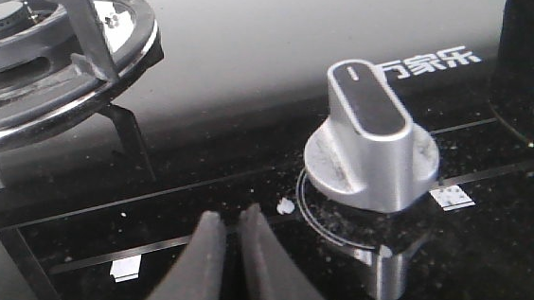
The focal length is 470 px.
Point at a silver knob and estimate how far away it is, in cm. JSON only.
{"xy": [370, 158], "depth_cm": 13.5}
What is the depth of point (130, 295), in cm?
14.5
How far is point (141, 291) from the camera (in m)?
0.145
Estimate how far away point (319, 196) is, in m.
0.162
